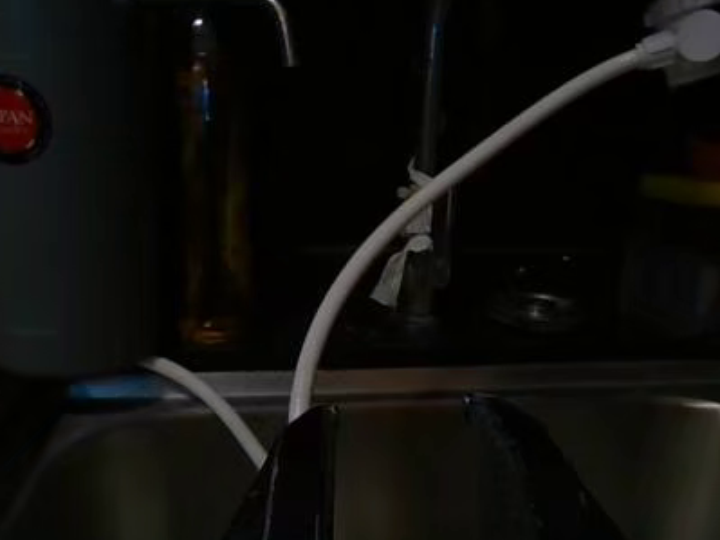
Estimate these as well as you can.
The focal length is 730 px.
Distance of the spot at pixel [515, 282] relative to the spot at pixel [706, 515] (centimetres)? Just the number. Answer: 23.1
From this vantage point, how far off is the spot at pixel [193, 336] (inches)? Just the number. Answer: 21.2
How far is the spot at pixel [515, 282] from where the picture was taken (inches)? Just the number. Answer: 24.5
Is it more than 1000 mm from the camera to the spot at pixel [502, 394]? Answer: no
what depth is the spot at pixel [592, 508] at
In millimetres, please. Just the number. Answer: 77
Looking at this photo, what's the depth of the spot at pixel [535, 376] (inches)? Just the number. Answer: 21.4
